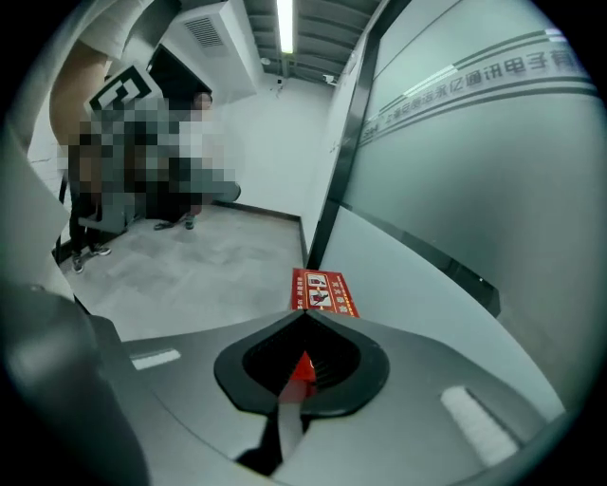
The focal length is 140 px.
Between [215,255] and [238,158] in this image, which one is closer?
[215,255]

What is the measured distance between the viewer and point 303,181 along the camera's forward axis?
305.6 cm

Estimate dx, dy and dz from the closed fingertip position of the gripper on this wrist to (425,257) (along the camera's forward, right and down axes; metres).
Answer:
(0.191, 0.316, -0.006)

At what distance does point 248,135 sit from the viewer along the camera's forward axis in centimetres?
259.9

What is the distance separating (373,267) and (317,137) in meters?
3.165

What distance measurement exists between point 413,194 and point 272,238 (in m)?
2.014

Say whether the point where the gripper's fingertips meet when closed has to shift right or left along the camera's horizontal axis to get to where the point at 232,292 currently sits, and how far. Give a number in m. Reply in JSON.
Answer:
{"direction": "left", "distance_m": 0.555}

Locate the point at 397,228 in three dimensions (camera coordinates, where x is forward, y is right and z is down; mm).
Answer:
(425, 312, -36)

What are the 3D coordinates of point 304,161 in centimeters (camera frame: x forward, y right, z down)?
(288.6, 1.7, -168.7)

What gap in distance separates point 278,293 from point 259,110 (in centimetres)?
357.8

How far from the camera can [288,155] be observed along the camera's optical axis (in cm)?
282.3

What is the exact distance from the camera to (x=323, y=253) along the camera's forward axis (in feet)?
4.017

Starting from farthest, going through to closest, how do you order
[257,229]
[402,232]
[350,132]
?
[257,229] > [350,132] > [402,232]

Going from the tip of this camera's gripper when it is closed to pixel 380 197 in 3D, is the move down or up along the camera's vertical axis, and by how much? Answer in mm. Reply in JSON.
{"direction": "up", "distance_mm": 229}

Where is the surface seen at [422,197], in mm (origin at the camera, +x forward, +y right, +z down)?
(334, 342, -119)

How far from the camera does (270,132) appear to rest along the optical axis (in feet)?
8.576

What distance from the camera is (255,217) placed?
2.988 m

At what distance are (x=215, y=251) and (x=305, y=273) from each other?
1.392 metres

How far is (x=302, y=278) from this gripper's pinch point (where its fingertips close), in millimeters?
372

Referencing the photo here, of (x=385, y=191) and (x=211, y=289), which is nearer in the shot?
(x=385, y=191)

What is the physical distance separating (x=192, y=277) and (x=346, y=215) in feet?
4.270

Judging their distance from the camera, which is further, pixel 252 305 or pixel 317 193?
pixel 317 193

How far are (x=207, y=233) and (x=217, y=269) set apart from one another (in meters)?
0.841

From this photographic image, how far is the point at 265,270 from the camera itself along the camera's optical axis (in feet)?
4.651

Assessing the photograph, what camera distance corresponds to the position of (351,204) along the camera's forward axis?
0.852 m

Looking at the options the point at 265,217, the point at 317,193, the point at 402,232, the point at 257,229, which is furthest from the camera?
the point at 265,217

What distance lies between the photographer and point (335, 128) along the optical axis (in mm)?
1451
